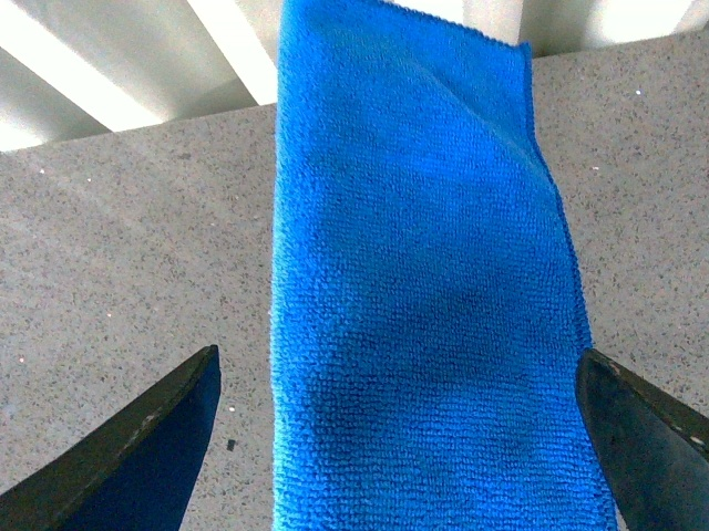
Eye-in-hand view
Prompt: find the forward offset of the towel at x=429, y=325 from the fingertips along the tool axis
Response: approx. 0.037 m

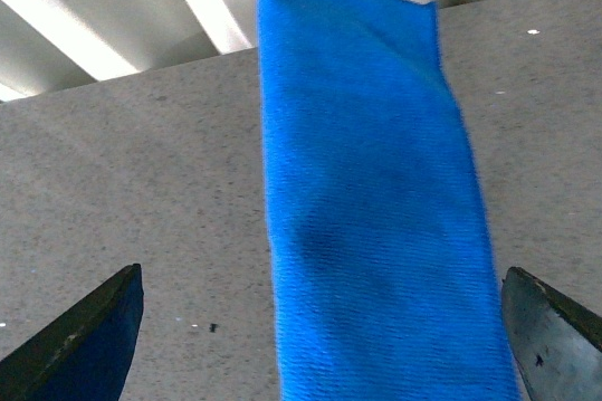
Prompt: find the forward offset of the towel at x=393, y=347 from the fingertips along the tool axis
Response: approx. 0.061 m

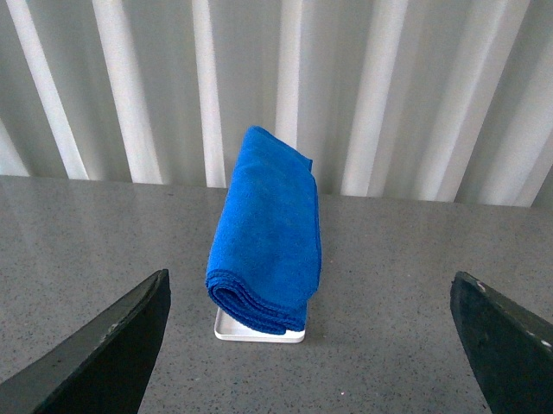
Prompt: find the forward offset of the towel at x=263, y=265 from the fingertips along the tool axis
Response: approx. 0.172 m

